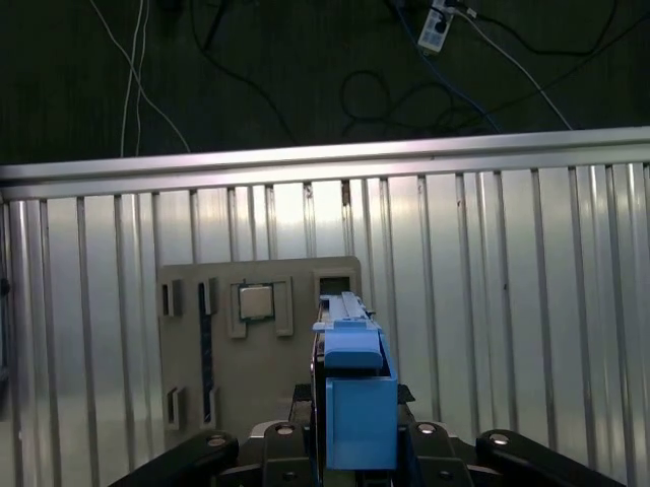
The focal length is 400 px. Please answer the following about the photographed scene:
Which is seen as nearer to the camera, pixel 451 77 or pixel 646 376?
pixel 646 376

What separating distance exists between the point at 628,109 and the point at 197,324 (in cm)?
150.1

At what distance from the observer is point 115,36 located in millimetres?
1281

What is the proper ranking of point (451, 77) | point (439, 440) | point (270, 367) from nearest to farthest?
point (439, 440) < point (270, 367) < point (451, 77)

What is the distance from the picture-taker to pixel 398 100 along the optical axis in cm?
127.1

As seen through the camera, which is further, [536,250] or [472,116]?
[472,116]

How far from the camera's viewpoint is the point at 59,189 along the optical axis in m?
0.422

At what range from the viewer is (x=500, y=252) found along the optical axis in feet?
1.400

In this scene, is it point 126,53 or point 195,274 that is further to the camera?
point 126,53

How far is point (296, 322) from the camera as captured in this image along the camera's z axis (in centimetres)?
41.0

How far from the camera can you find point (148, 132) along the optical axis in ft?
4.182

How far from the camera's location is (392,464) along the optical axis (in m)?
0.117

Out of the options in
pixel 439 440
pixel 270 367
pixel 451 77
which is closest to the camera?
pixel 439 440

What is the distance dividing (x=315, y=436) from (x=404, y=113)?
1272 mm

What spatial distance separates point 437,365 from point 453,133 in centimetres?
102.7

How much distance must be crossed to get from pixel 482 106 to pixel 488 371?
109.0 cm

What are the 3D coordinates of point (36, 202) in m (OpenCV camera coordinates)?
(-0.303, -0.048, 0.422)

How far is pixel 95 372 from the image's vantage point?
41.9 cm

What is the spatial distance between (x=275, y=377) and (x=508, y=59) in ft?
4.300

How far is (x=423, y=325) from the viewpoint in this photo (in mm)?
420

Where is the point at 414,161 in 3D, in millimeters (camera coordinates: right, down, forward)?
(97, -91, 424)

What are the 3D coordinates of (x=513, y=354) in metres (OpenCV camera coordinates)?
(0.200, 0.112, 0.420)

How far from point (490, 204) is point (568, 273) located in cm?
11.0
